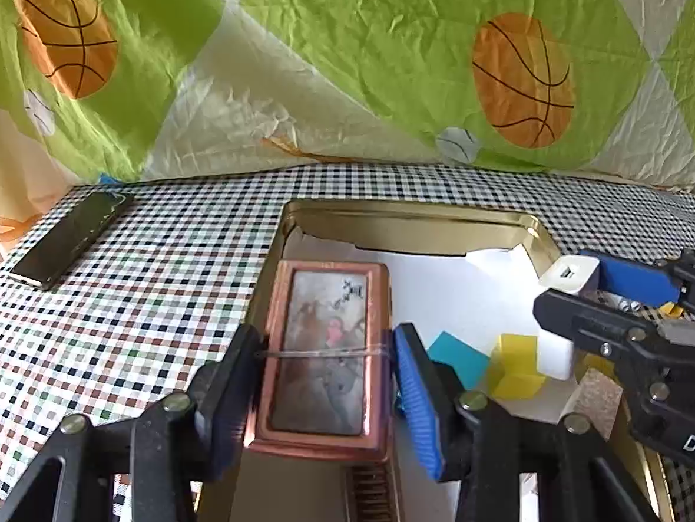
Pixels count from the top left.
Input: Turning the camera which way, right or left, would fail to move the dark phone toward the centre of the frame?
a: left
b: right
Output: b
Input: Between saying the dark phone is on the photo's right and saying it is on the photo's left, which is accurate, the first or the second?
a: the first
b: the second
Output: b
